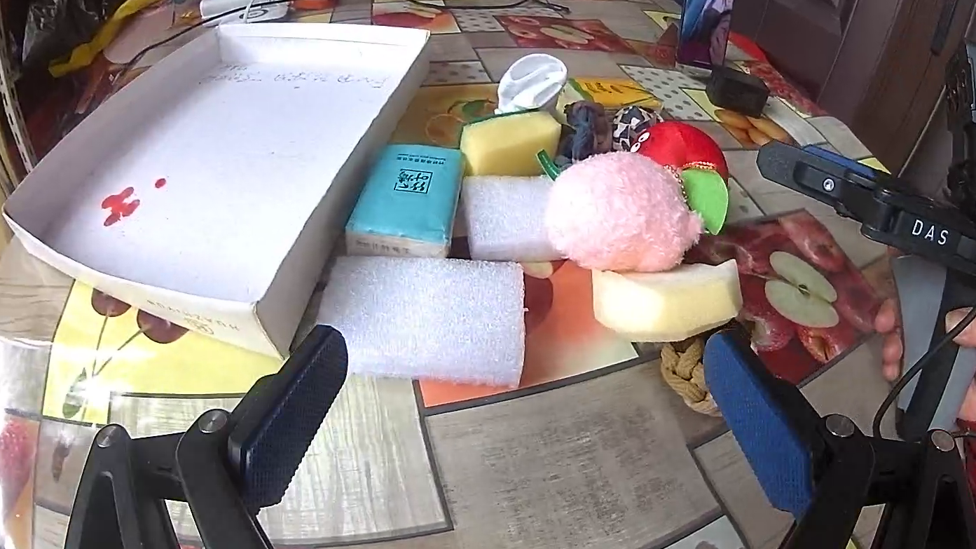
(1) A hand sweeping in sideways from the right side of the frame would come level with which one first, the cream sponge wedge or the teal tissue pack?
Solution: The cream sponge wedge
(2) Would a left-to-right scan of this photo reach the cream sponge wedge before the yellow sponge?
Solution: No
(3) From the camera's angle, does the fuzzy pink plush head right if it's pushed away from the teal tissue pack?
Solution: Yes
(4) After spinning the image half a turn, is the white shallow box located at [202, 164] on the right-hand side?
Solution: Yes
